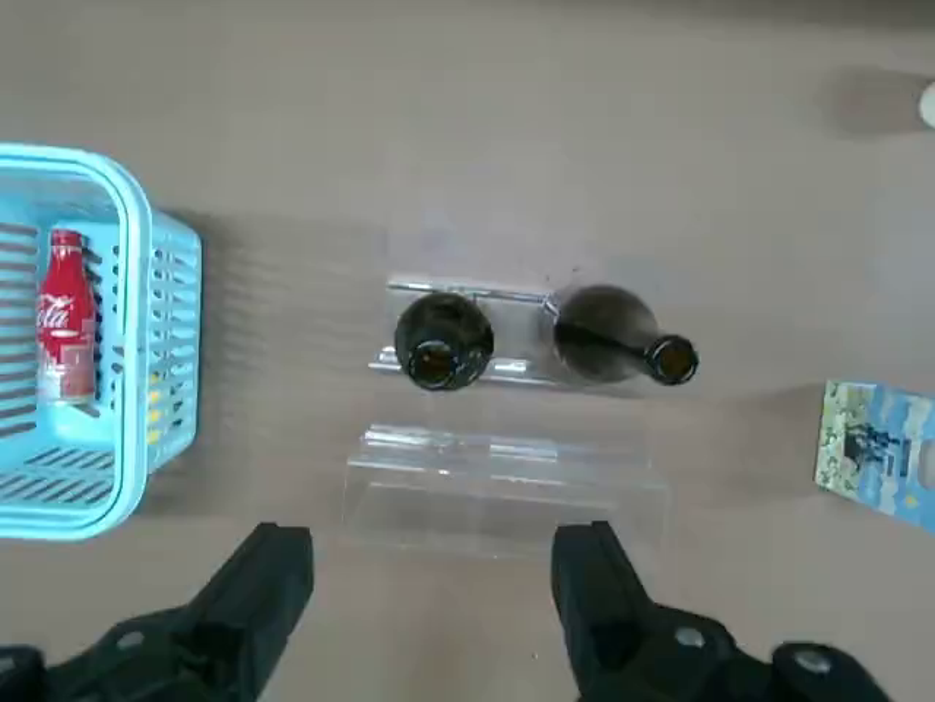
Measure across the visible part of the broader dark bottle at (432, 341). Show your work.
True size ≈ 6.8 cm
Endpoints: (395, 341), (493, 341)
Apparent size = 493 - 395 = 98 px
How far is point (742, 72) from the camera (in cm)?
60.8
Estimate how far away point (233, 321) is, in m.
0.632
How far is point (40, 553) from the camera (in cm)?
65.6
